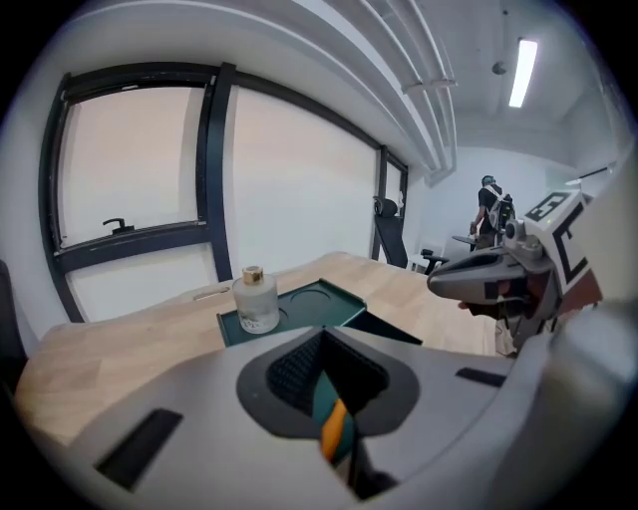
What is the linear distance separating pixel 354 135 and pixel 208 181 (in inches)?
50.58

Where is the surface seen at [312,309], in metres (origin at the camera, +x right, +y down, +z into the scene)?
(-0.008, 0.098, 0.263)

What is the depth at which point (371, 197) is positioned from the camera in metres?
1.569

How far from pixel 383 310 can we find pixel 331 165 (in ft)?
3.620

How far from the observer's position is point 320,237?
3.885ft

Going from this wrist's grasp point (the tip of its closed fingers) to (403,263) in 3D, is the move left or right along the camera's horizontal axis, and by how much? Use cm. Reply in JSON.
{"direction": "right", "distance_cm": 69.2}

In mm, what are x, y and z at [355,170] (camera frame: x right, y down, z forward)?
(356, -790, 1275)

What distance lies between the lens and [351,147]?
45.85 inches

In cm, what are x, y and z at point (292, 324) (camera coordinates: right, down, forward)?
(-3.9, 10.9, 22.5)

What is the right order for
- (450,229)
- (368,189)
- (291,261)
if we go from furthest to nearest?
(450,229), (368,189), (291,261)

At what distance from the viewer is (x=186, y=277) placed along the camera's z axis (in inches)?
23.35

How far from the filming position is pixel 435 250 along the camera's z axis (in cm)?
216.7

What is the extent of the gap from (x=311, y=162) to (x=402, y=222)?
6.374ft

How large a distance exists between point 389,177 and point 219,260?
2065 mm

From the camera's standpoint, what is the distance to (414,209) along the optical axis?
2.087 metres

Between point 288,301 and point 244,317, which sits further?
point 288,301

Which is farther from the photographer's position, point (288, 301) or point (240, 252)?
point (240, 252)

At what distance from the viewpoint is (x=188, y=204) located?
0.544m

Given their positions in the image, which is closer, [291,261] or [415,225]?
[291,261]

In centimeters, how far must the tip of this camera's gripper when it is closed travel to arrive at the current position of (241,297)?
13.2

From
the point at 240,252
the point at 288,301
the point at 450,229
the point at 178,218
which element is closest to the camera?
the point at 288,301

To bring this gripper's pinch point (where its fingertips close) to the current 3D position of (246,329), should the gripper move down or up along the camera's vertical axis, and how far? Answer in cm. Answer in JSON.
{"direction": "down", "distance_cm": 5.7}

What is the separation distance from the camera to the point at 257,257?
34.04 inches

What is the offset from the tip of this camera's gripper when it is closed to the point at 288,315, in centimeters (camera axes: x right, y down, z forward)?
(-5.7, 4.9, 13.4)

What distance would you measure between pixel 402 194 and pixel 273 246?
2.187 m

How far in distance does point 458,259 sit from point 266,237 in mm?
876

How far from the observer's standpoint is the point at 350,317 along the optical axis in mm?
242
